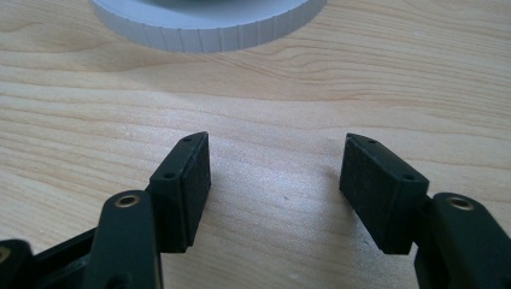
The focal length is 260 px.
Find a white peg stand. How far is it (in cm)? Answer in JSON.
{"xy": [195, 27], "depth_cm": 13.4}
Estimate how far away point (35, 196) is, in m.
0.105
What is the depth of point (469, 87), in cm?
13.4
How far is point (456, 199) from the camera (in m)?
0.063
